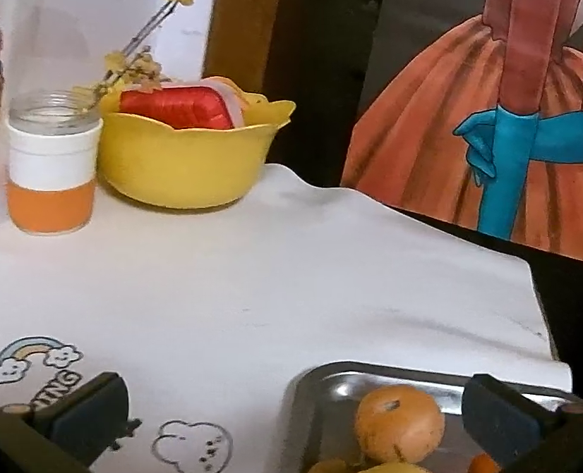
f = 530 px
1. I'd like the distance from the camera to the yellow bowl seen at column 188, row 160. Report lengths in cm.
Its depth is about 43.9cm.
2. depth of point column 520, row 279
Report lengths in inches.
About 20.1in.
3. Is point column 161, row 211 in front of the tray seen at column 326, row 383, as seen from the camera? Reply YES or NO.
NO.
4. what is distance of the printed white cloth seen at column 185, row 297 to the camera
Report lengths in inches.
I'd say 14.8in.
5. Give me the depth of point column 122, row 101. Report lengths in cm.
Depth: 50.8cm.
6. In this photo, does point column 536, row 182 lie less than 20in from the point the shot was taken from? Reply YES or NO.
NO.
